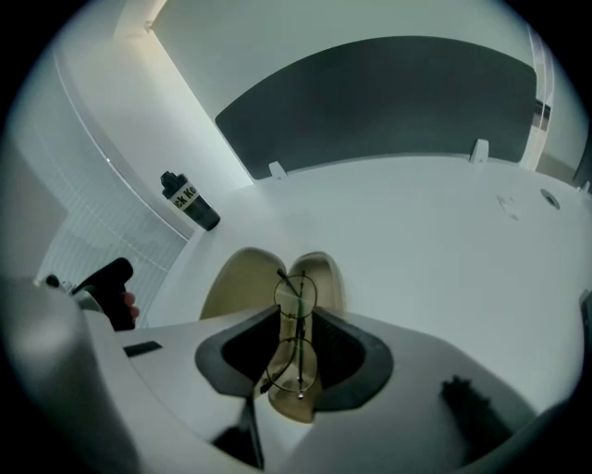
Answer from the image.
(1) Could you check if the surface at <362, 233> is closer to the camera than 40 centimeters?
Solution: yes
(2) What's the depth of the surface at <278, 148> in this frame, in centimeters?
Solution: about 33.4 centimeters
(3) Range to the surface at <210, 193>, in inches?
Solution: about 21.7 inches
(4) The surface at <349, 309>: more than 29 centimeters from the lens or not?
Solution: no
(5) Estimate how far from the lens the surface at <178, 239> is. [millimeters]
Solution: about 461 millimeters
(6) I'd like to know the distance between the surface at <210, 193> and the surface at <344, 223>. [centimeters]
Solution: about 59.6 centimeters
